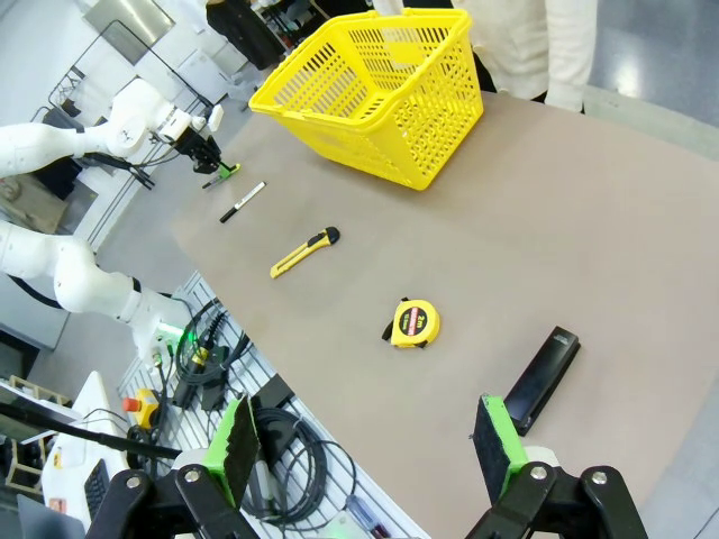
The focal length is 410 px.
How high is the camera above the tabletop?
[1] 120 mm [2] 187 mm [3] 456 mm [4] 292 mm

3

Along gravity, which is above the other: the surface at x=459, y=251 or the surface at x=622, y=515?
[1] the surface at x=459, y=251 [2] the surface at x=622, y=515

2

